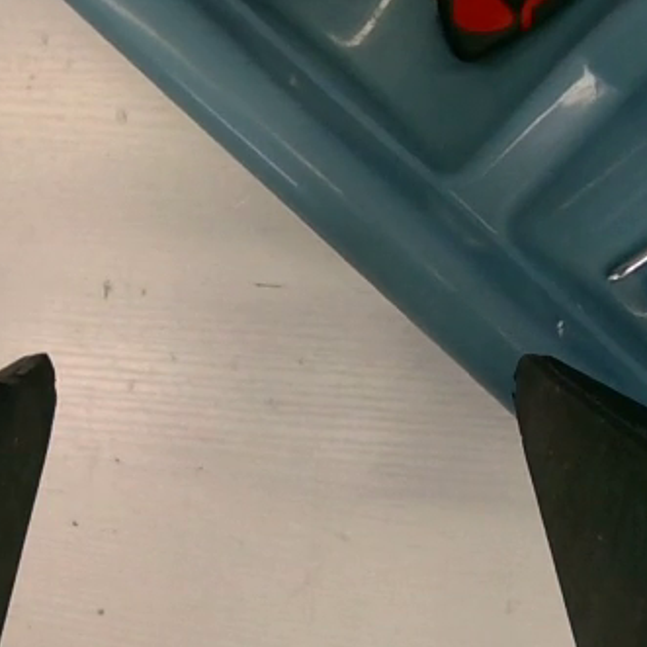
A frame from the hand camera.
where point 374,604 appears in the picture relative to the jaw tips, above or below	Below.
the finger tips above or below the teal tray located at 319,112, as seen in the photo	Below.
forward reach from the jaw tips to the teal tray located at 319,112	2.7 in.
